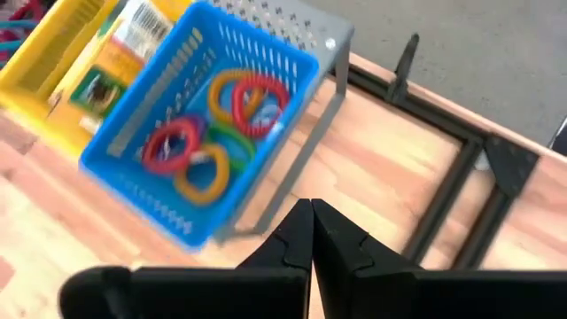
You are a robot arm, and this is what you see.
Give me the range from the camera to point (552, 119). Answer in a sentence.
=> From the viewpoint of this photo, point (552, 119) is 115.4 centimetres away.
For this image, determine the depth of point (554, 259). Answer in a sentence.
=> In this image, the depth of point (554, 259) is roughly 33.6 centimetres.
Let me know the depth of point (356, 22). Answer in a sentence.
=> From the lens, point (356, 22) is about 136.5 centimetres away.
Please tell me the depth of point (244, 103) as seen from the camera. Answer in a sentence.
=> Point (244, 103) is at a depth of 25.1 centimetres.
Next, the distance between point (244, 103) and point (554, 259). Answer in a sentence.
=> The 3D distance between point (244, 103) and point (554, 259) comes to 40.0 centimetres.
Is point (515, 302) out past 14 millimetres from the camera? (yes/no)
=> yes
